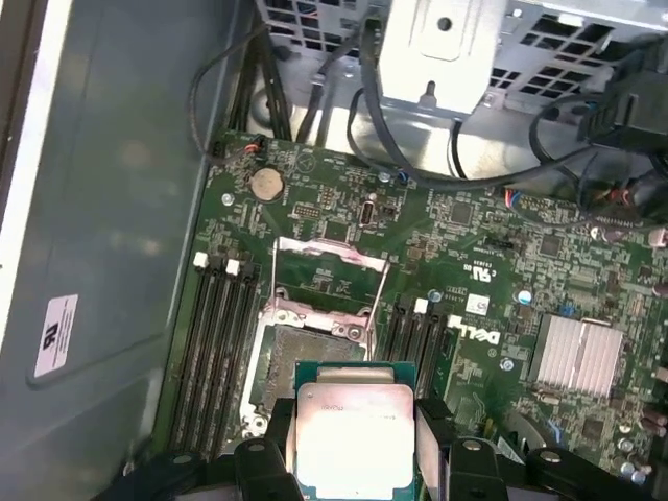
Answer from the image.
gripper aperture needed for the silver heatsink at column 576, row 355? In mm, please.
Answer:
47mm
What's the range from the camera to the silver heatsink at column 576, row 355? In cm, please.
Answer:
24.6cm
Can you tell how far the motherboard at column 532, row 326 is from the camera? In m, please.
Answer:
0.259m
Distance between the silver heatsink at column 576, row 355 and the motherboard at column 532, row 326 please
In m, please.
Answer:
0.029m
